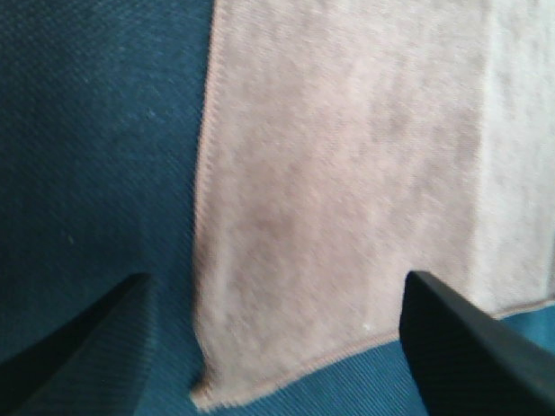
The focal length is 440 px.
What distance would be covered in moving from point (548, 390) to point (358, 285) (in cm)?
13.9

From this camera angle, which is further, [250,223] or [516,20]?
[516,20]

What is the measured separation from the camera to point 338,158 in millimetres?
190

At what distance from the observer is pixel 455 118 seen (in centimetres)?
24.2

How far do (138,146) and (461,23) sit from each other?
0.192 metres

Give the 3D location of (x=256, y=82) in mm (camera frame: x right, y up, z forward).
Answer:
(-8, 46, 160)

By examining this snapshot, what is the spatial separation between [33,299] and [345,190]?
12.4cm

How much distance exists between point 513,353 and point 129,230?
0.349ft

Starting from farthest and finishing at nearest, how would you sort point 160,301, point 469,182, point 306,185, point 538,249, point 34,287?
point 538,249
point 469,182
point 306,185
point 160,301
point 34,287

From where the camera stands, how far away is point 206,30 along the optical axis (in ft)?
0.480

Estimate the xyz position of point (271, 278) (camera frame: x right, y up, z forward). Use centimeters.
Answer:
(-0.2, -2.8, 17.4)

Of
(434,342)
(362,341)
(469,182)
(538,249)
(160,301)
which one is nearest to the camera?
(434,342)

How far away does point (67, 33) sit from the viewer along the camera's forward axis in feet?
0.398

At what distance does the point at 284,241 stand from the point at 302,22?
0.283 ft

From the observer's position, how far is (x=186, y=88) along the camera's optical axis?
0.144m

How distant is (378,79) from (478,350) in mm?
145

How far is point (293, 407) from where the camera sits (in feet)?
0.622

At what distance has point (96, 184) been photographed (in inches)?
5.14

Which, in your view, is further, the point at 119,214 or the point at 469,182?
the point at 469,182

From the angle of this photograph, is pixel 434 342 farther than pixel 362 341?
No

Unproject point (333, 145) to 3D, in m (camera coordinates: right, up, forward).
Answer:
(0.024, 0.027, 0.187)

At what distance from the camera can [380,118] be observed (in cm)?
20.4

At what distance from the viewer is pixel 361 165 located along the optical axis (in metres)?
0.199
